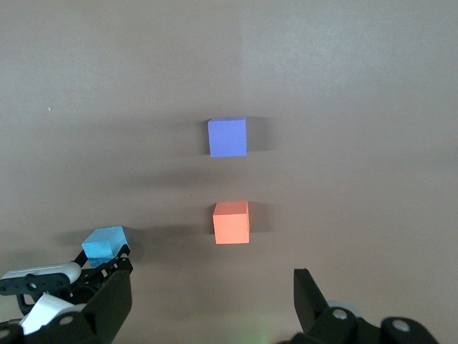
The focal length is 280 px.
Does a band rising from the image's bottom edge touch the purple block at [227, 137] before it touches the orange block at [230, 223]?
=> no
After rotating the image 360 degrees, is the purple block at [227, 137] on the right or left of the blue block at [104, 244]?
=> right
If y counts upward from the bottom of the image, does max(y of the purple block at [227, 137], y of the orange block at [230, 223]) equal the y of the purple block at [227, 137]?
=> yes
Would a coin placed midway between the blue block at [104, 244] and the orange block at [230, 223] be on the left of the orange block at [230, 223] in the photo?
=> yes
